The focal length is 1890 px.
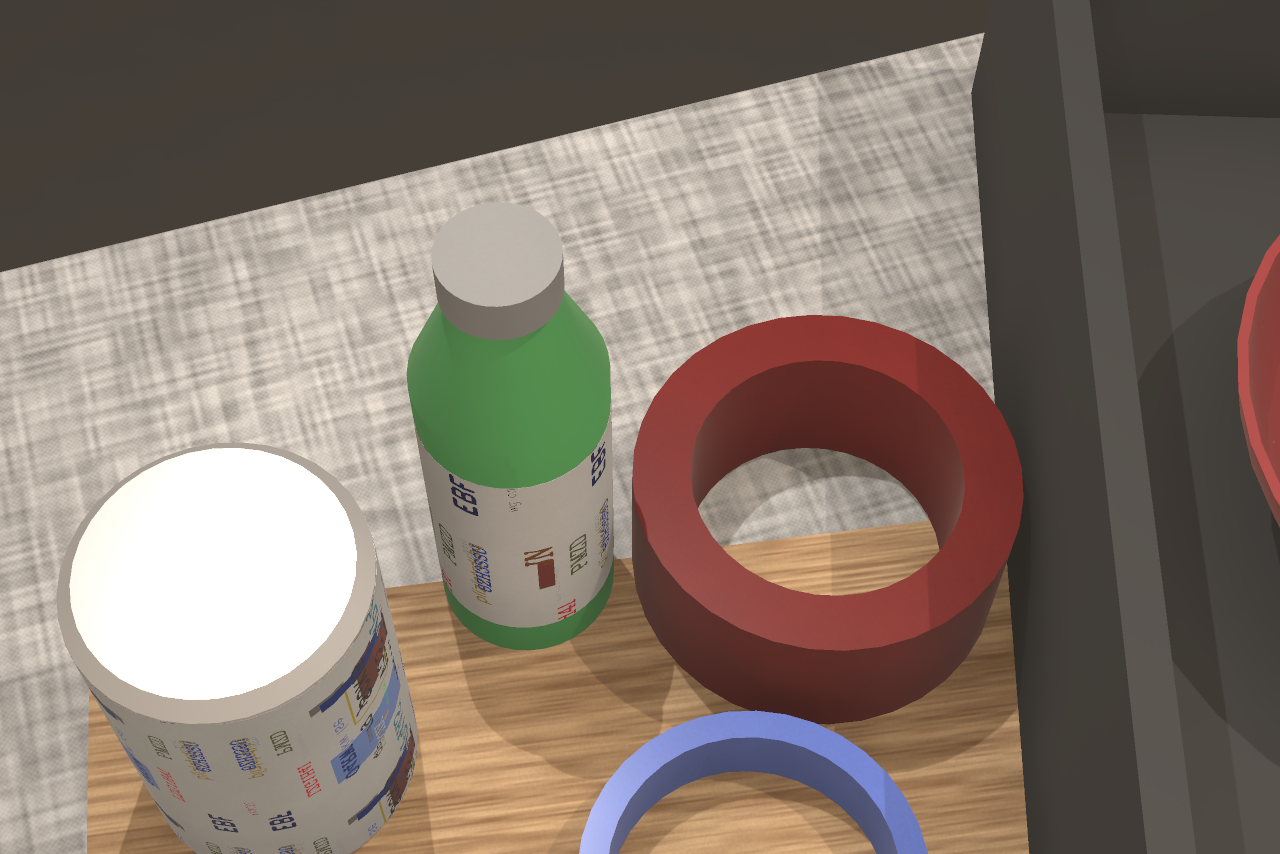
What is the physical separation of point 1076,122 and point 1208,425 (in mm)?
134

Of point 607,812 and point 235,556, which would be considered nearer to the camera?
point 235,556

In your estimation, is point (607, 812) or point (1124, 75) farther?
point (1124, 75)

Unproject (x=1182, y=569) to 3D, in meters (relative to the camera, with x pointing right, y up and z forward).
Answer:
(0.161, -0.042, 0.560)

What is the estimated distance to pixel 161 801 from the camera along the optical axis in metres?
0.48

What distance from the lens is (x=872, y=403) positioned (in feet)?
1.83

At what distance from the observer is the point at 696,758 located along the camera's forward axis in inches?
20.21

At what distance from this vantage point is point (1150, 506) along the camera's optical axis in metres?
0.44

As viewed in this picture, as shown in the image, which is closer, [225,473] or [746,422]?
[225,473]

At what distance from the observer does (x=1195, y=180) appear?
63.9 centimetres

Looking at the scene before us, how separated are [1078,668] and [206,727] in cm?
20.8

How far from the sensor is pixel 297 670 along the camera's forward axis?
16.72 inches

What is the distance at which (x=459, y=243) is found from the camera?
43.2 centimetres

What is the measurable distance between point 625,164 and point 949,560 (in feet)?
0.68

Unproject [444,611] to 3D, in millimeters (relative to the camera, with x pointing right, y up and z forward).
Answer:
(-57, -54, 555)

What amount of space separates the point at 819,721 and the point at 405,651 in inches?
4.76

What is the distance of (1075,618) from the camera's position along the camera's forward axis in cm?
46.7
